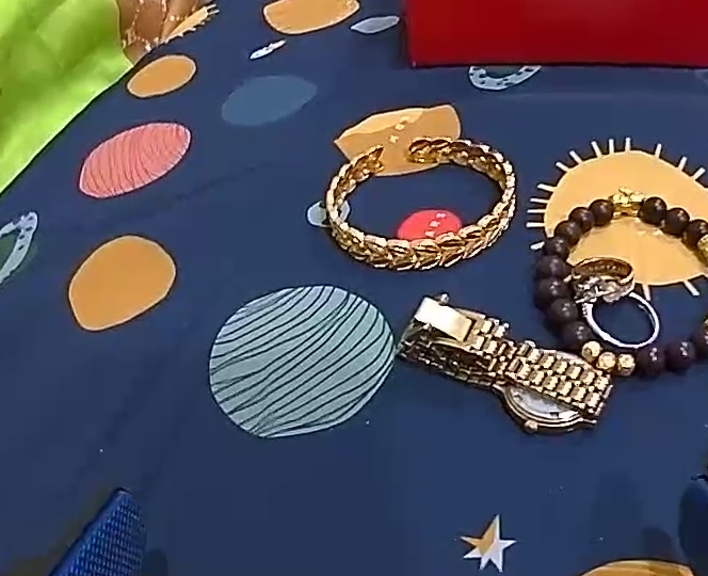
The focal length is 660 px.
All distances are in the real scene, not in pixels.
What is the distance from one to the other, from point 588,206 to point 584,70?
9.8cm

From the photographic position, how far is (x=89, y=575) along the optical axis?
92 millimetres

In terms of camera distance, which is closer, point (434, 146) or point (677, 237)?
point (677, 237)

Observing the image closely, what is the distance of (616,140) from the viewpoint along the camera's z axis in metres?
0.22

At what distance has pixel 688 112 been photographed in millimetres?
222

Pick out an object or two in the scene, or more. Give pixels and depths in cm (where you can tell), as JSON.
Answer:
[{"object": "navy bedspread", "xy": [300, 507], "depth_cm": 13.7}, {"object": "silver ring", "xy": [620, 315]}]

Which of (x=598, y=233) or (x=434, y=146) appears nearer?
(x=598, y=233)

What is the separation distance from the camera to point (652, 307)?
0.16 meters

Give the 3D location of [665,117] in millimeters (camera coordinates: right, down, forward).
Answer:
(117, -65, 222)

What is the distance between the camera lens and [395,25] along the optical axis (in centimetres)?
31.5

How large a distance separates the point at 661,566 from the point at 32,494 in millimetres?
147

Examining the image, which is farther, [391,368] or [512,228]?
[512,228]

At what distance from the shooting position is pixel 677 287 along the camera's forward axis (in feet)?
0.54

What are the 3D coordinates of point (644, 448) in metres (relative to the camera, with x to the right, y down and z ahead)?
(0.064, 0.036, 0.133)

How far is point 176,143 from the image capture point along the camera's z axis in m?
0.26

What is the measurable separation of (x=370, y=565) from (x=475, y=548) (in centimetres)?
2.1

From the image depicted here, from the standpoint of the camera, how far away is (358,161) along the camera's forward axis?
215 millimetres

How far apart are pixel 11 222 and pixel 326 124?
134 mm
